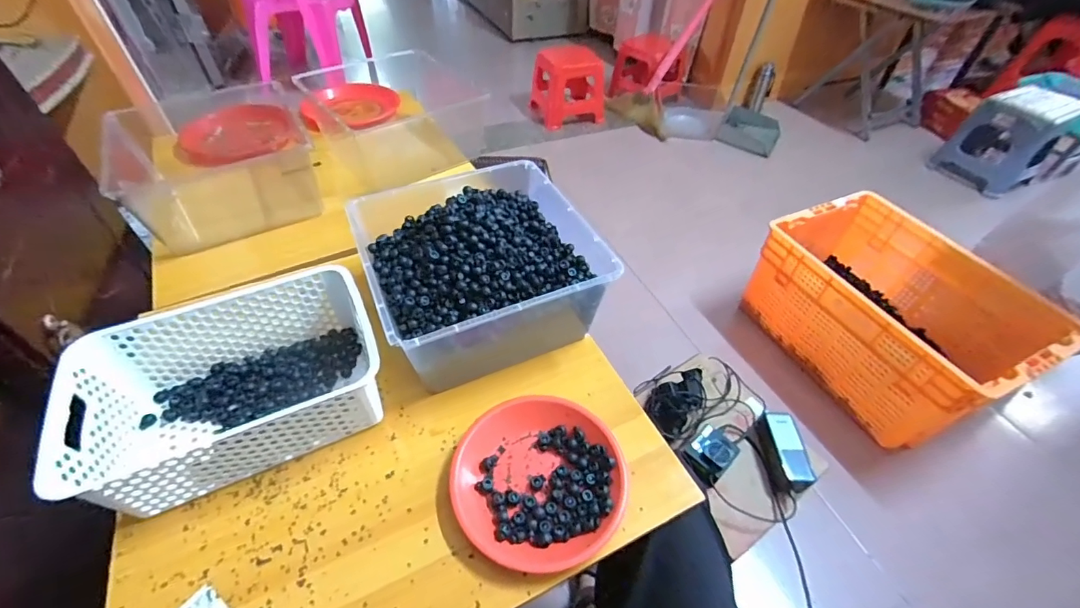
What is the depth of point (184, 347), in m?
0.492
